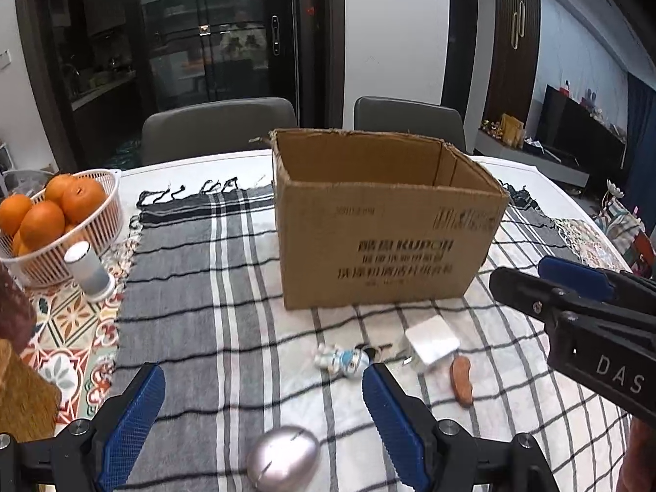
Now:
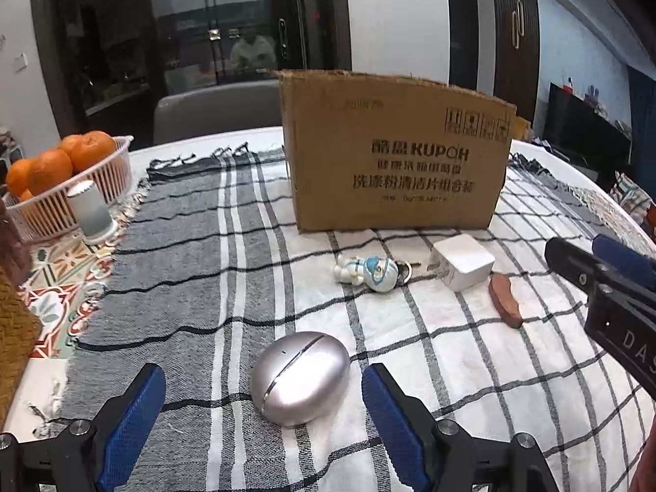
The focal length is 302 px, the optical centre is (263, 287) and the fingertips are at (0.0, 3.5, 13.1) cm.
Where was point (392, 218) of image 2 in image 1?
[373, 295]
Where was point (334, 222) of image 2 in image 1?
[317, 301]
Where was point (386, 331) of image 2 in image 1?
[352, 415]
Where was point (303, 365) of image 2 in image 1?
[286, 454]
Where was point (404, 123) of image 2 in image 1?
[392, 224]
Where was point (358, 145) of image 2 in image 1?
[345, 244]
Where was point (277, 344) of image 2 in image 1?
[266, 435]
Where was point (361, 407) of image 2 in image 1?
[327, 479]
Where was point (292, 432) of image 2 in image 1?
out of view
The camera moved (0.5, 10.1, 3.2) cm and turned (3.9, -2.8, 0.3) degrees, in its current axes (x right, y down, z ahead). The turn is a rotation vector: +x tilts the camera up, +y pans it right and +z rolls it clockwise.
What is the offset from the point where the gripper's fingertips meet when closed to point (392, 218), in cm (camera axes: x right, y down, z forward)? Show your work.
Same point in image 1: (373, 295)
Lens distortion: too large to triangulate
Depth by eye ≈ 27.6 cm
Right of the camera ≈ 12.9 cm
Down from the camera ≈ -7.0 cm
Offset = (right, down, depth) − fingertips = (12.9, -7.0, 27.6) − (0.0, 3.5, 13.1) = (12.9, -10.5, 14.5) cm
Between the fingers? no
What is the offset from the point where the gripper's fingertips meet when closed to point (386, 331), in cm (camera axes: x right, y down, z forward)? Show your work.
Same point in image 1: (352, 415)
Lens distortion: too large to triangulate
Depth by eye ≈ 20.2 cm
Right of the camera ≈ 8.8 cm
Down from the camera ≈ 3.1 cm
Offset = (right, down, depth) − fingertips = (8.8, 3.1, 20.2) − (0.0, 3.5, 13.1) = (8.8, -0.4, 7.1) cm
Between the fingers? no
